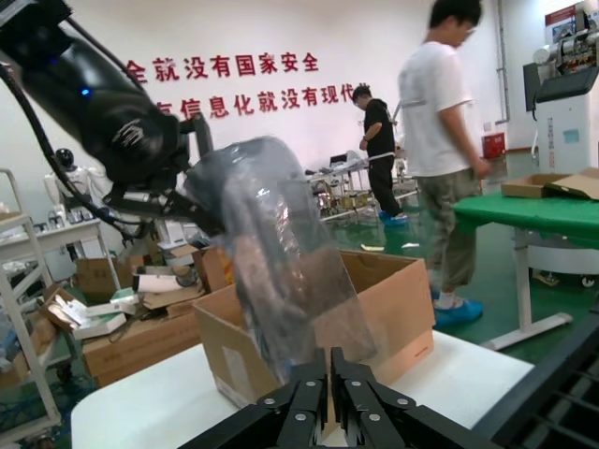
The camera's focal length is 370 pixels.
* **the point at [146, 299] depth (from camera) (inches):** 75
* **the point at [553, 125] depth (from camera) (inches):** 83
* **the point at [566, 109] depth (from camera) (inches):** 80
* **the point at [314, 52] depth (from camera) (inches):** 234
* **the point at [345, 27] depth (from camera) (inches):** 242
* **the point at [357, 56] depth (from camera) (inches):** 249
